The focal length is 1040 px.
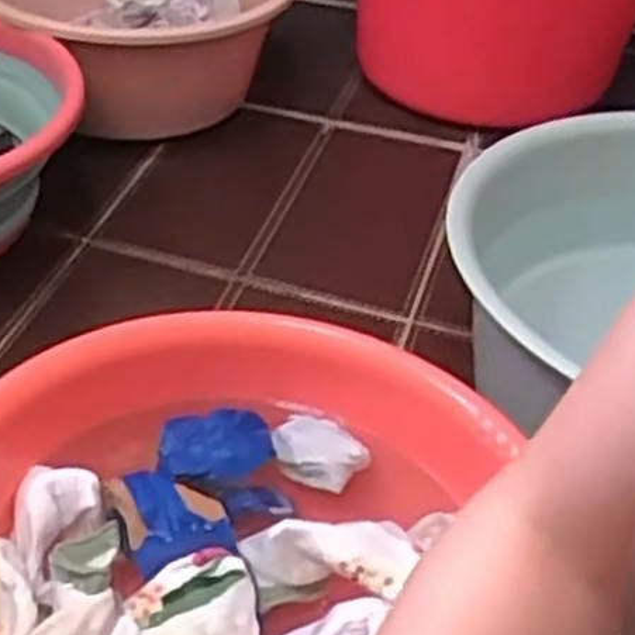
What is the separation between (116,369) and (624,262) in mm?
458

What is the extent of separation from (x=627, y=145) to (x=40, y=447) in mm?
536

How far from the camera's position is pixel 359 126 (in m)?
1.128

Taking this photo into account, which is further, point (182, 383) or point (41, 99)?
point (41, 99)

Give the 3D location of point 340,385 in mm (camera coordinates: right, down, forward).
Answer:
(13, 44, 675)

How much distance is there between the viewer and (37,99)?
98.8cm

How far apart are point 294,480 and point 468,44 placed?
547 millimetres

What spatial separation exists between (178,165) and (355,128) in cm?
20.5

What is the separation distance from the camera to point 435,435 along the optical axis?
0.649 m

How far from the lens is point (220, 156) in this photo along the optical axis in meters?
1.070

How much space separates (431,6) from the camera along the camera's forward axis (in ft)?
3.367

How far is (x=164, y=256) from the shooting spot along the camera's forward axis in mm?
935

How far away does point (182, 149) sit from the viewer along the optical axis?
1.059 meters

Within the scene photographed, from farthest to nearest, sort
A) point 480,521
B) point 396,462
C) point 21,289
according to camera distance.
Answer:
point 21,289
point 396,462
point 480,521

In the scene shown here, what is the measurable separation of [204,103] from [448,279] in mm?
323

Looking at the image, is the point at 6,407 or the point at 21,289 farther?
the point at 21,289

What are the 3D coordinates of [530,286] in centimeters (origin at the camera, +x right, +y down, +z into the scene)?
(17.0, -2.5, 87.8)

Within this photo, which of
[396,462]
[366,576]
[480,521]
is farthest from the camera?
[396,462]

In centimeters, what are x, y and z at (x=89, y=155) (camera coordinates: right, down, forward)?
(-23.2, -16.5, 103.4)

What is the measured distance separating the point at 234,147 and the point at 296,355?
463 mm

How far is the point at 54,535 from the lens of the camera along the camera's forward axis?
60.1 cm

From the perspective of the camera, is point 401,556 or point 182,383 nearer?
point 401,556

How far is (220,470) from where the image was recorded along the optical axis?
2.120 ft
